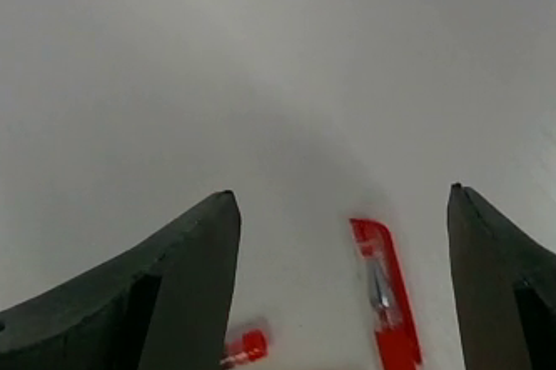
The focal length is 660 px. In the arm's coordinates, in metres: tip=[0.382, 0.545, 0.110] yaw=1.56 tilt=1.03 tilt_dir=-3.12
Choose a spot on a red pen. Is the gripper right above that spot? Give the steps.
Red pen: at (386, 290)
Where the gripper would land: (364, 207)
Error right in the picture ≈ 0.007 m
Error up in the picture ≈ -0.026 m
Picture right, in the arm's axes = (cos(yaw), sin(yaw)) = (cos(1.56), sin(1.56)) = (0.011, 1.000)
Picture up, in the arm's axes = (-sin(yaw), cos(yaw)) = (-1.000, 0.011)
Move = error right · picture right + error up · picture up = 0.007 · (0.011, 1.000) + (-0.026) · (-1.000, 0.011) = (0.026, 0.007) m
New position = tip + move = (0.382, 0.545) + (0.026, 0.007) = (0.408, 0.552) m
Distance to move = √(0.026² + 0.007²) = 0.027 m
Lined up (within 0.02 m)? 0.027 ≥ 0.02, so no
